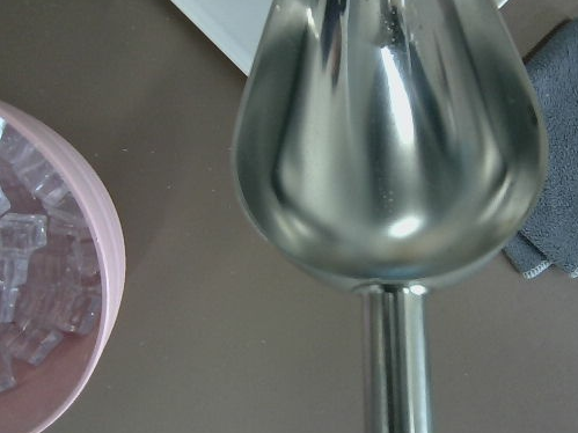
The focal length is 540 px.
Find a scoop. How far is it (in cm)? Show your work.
Pixel: (390, 149)
Opposite edges: (252, 222), (528, 210)
Size in pixels = √((528 - 252)² + (222 - 210)²) = 276 px
Actual size ≈ 6.9 cm
Depth = focal length × actual size / size in pixels = 540 × 6.9 / 276 = 13.5 cm
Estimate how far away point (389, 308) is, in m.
0.111
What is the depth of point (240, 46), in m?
0.328
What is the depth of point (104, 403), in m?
0.376
